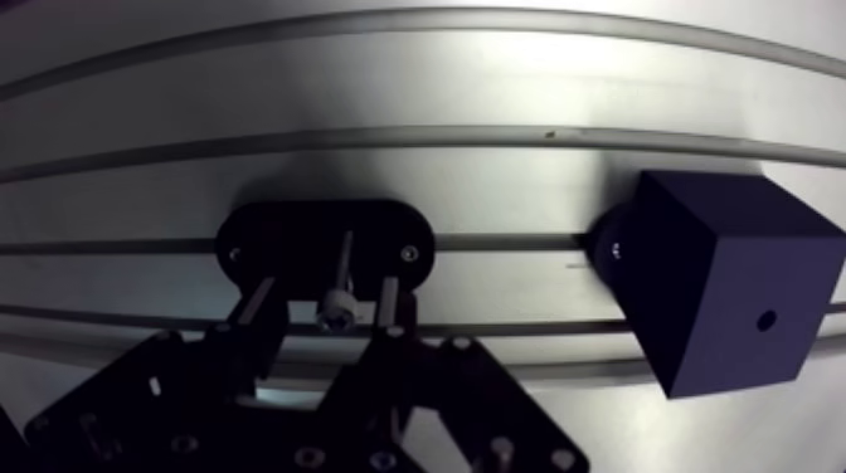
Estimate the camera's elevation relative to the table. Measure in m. The camera is at 0.199 m.
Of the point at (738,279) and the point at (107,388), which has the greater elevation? The point at (107,388) is higher.
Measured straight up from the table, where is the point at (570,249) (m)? Its height is 0.000 m.
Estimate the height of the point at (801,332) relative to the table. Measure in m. Its height is 0.067 m.
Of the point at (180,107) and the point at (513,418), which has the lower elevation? It's the point at (180,107).
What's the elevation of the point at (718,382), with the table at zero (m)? Its height is 0.067 m.
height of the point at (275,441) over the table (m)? It's 0.137 m up.
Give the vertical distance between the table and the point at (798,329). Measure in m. It's 0.067 m up.
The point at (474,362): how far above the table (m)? It's 0.101 m up.
